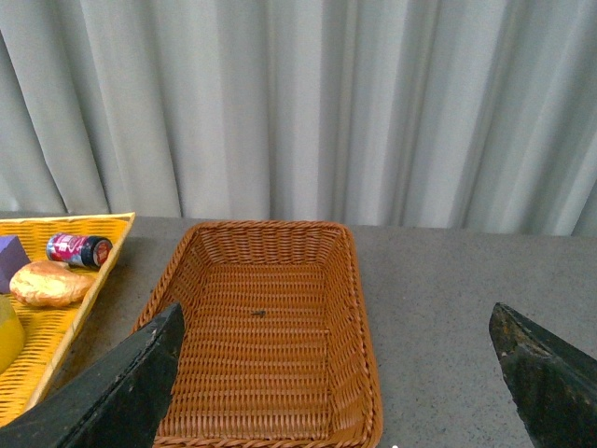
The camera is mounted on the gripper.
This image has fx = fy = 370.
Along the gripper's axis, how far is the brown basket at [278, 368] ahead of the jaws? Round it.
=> About 0.20 metres along the axis.
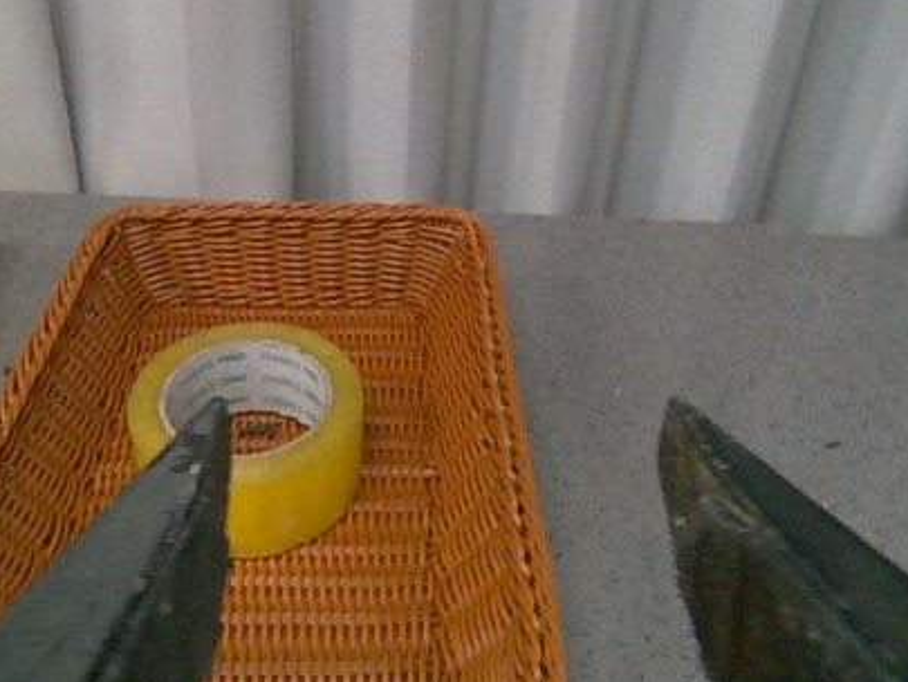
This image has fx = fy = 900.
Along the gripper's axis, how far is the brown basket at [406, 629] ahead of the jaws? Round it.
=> About 0.16 metres along the axis.
